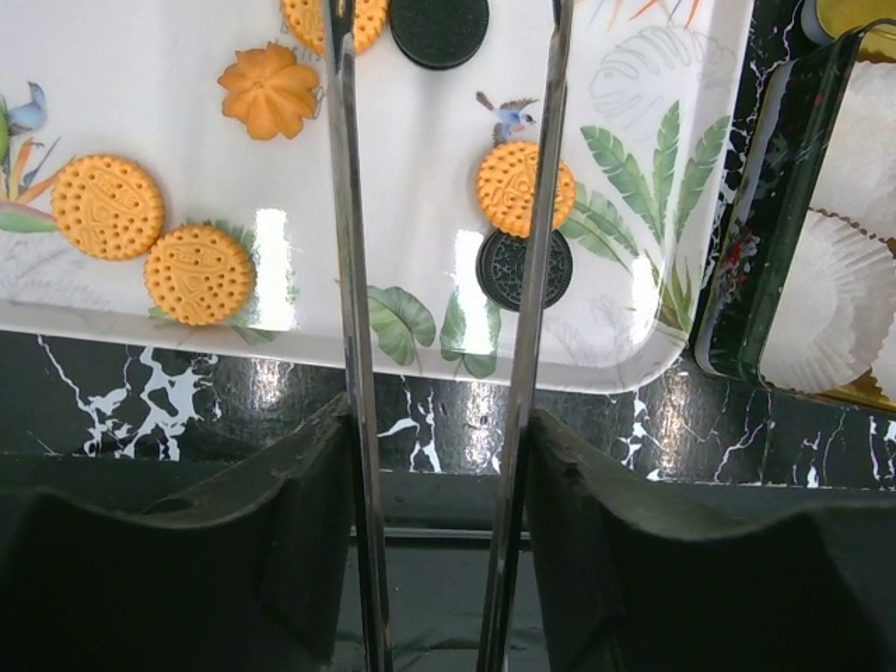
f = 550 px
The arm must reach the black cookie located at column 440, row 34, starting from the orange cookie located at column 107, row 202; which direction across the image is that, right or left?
right
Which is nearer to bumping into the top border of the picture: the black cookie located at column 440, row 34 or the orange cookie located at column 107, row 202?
the black cookie
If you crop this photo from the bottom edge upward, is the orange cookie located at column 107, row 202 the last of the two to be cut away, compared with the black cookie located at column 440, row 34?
no
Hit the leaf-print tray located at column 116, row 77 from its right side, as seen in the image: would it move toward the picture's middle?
no
